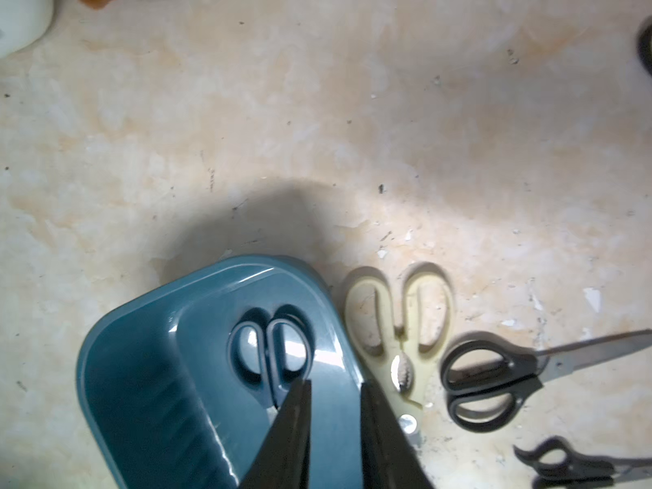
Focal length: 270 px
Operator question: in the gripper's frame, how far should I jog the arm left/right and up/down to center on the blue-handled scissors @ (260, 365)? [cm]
left 4.9 centimetres / down 8.2 centimetres
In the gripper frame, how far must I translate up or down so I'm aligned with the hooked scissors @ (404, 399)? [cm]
down 11.6 centimetres
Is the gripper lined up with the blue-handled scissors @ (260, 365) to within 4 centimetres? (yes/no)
no
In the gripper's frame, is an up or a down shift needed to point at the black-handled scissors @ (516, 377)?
down
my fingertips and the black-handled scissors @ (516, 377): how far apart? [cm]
18.5 centimetres
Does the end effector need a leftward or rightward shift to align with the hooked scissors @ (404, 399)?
right
